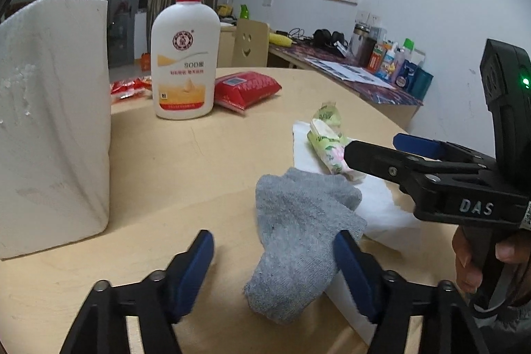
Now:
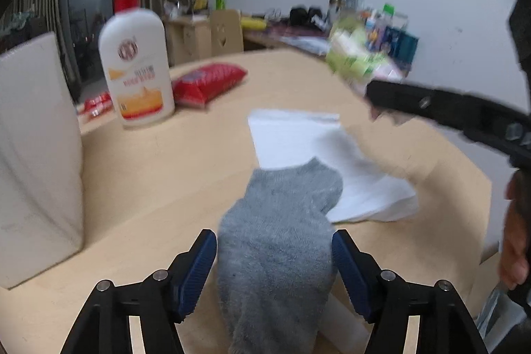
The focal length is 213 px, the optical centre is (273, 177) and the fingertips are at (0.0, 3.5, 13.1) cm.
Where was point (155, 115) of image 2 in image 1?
[193, 111]
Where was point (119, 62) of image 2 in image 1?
[170, 50]
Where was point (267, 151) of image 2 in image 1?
[304, 162]
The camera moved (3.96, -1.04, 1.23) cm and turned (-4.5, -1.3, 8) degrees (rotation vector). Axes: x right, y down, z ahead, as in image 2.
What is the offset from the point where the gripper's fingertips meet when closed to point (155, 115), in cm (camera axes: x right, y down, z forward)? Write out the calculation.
In image 1: (193, 111)
Lens distortion: too large to triangulate
Estimated depth ≈ 22.2 cm
Right of the camera ≈ -14.3 cm
Down from the camera ≈ -7.4 cm
From the fingertips = (right, down, depth) − fingertips = (-14.3, -7.4, 22.2) − (0.0, 3.5, 13.1) = (-14.3, -10.9, 9.1) cm
Would the fingertips close on that exact spot? no
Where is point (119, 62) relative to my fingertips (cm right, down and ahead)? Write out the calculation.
In image 1: (170, 50)
Lens distortion: too large to triangulate
Estimated depth ≈ 15.4 cm
Right of the camera ≈ -16.2 cm
Down from the camera ≈ -12.0 cm
From the fingertips = (right, down, depth) − fingertips = (-16.2, -12.0, 15.4) − (0.0, 3.5, 13.1) = (-16.2, -15.5, 2.3) cm
Would the fingertips close on that exact spot? no
